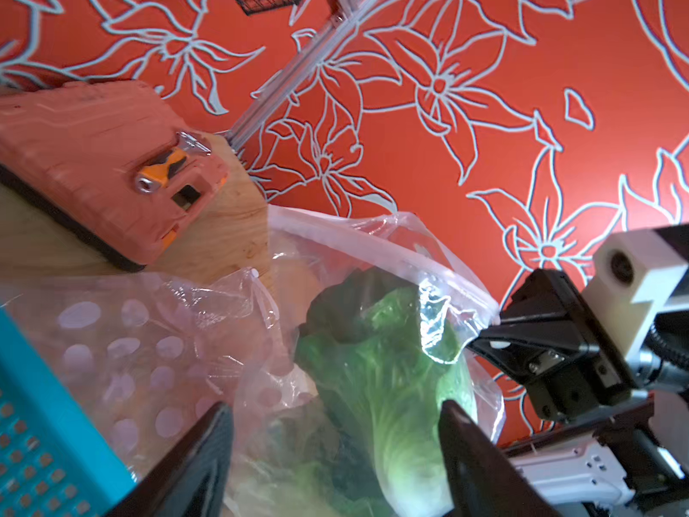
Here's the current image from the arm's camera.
What's the distance to the spot at pixel (41, 57) from the camera position?
=> 13.2 inches
What's the distance to the spot at pixel (568, 490) from the camera position?
=> 17.3 inches
What's the distance to the spot at pixel (662, 145) from the camera position?
=> 21.4 inches
What's the distance to the spot at pixel (218, 181) from the camera position?
=> 18.6 inches
